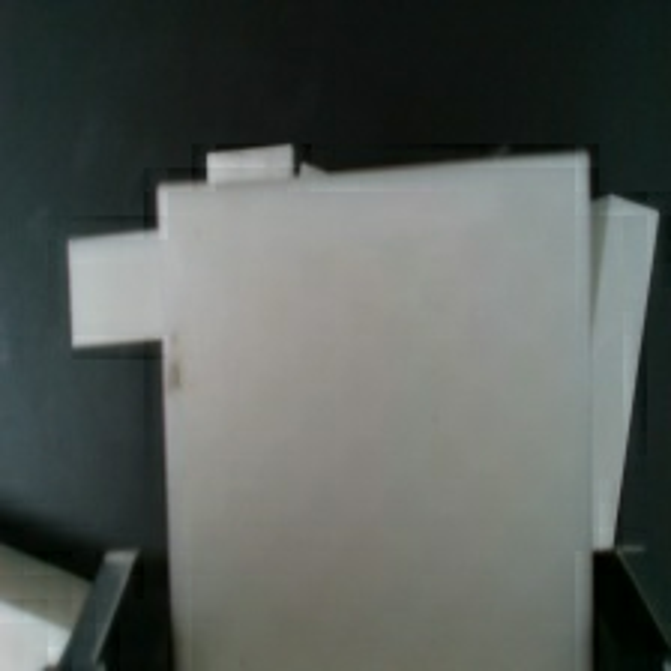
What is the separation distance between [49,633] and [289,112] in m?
0.171

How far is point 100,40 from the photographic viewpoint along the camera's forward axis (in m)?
0.226

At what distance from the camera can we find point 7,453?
0.231 metres

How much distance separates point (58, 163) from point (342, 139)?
136mm

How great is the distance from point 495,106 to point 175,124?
0.152 meters

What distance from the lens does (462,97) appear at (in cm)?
22.4

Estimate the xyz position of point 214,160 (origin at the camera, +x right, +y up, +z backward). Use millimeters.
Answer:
(-59, 45, -222)

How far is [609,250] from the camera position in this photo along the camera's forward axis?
0.198 meters

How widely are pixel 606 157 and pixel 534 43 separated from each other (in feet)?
0.149

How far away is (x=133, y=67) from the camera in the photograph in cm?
22.6

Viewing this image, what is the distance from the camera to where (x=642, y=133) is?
8.79 inches

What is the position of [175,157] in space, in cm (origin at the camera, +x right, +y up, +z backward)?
(-7.9, 4.6, -22.7)

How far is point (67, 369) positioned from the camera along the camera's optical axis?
0.753 ft

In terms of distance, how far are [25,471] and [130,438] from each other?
53 millimetres

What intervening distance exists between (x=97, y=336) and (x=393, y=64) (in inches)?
6.29

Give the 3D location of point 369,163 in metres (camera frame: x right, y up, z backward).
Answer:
(0.014, 0.045, -0.225)

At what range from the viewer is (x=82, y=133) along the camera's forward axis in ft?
0.745

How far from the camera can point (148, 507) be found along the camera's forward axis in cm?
23.1
